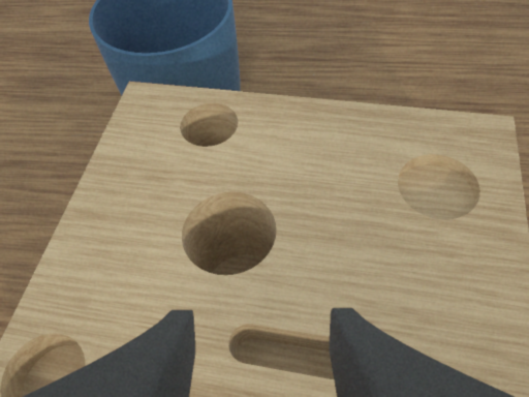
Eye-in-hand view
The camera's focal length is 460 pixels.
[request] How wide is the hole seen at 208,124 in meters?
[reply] Around 0.027 m.
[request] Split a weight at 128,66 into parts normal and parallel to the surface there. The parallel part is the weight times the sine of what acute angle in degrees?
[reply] Around 89 deg.
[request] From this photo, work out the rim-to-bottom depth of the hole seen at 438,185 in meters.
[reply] Around 0.007 m.
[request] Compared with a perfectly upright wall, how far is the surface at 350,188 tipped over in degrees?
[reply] Around 90 deg.
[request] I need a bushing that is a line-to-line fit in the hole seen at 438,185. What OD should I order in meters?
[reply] Around 0.032 m.
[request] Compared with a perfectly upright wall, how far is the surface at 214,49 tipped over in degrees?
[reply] Around 1 deg.
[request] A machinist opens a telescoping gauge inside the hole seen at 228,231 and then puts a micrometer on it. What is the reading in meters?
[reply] Around 0.037 m.
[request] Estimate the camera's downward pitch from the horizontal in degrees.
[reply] Around 56 deg.
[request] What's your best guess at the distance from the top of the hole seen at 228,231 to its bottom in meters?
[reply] Around 0.057 m.
